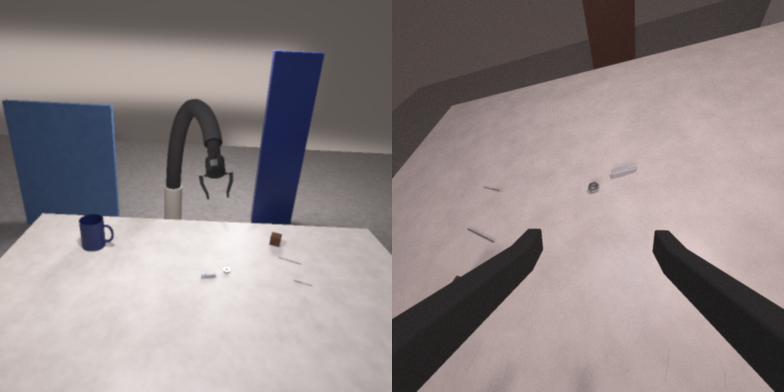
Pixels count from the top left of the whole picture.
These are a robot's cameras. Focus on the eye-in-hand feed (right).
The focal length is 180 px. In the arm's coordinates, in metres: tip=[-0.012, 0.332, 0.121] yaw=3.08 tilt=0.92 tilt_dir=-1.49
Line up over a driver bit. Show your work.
Driver bit: pixel (480, 235)
Spot straight below the gripper: (620, 290)
Offset right in the image ≈ -0.255 m
Offset up in the image ≈ 0.092 m
Image right, in the arm's axes = (cos(yaw), sin(yaw)) = (cos(3.08), sin(3.08)) = (-0.998, 0.062)
Image up, in the arm's axes = (-sin(yaw), cos(yaw)) = (-0.062, -0.998)
Move = offset right * image right + offset up * image up = -0.255 * (-0.998, 0.062) + 0.092 * (-0.062, -0.998) = (0.249, -0.108) m
Target = tip + move = (-0.012, 0.332) + (0.249, -0.108) = (0.237, 0.224) m
Distance to move = sqrt(0.249^2 + (-0.108)^2) = 0.271 m
Lined up to begin with (within 0.02 m)? 0.271 >= 0.02, so no
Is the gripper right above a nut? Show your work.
Nut: pixel (592, 185)
Spot straight below the gripper: (620, 290)
Offset right in the image ≈ -0.040 m
Offset up in the image ≈ 0.181 m
Image right, in the arm's axes = (cos(yaw), sin(yaw)) = (cos(3.08), sin(3.08)) = (-0.998, 0.062)
Image up, in the arm's axes = (-sin(yaw), cos(yaw)) = (-0.062, -0.998)
Move = offset right * image right + offset up * image up = -0.040 * (-0.998, 0.062) + 0.181 * (-0.062, -0.998) = (0.029, -0.183) m
Target = tip + move = (-0.012, 0.332) + (0.029, -0.183) = (0.017, 0.149) m
Distance to move = sqrt(0.029^2 + (-0.183)^2) = 0.185 m
Lined up (within 0.02 m)? 0.185 >= 0.02, so no
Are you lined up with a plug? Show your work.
Plug: pixel (623, 170)
Spot straight below the gripper: (620, 290)
Offset right in the image ≈ 0.020 m
Offset up in the image ≈ 0.201 m
Image right, in the arm's axes = (cos(yaw), sin(yaw)) = (cos(3.08), sin(3.08)) = (-0.998, 0.062)
Image up, in the arm's axes = (-sin(yaw), cos(yaw)) = (-0.062, -0.998)
Move = offset right * image right + offset up * image up = 0.020 * (-0.998, 0.062) + 0.201 * (-0.062, -0.998) = (-0.032, -0.199) m
Target = tip + move = (-0.012, 0.332) + (-0.032, -0.199) = (-0.044, 0.133) m
Distance to move = sqrt((-0.032)^2 + (-0.199)^2) = 0.202 m
Lined up (within 0.02 m)? 0.202 >= 0.02, so no
